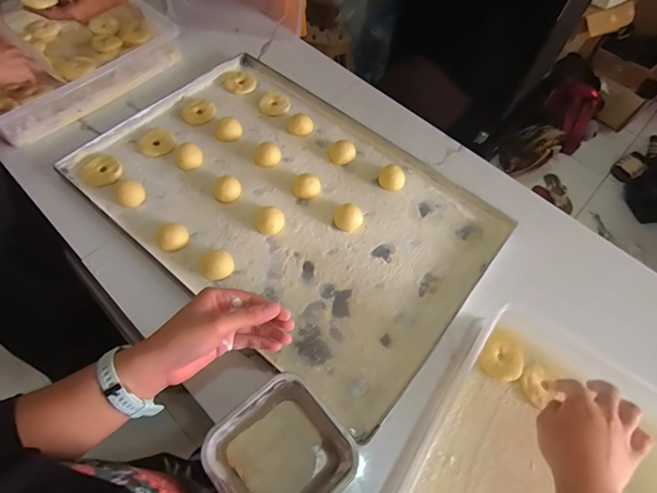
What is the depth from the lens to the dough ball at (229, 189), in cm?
60.6
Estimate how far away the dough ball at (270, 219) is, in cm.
58.4
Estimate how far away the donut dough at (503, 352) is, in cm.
50.7
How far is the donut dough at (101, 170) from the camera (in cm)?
61.9
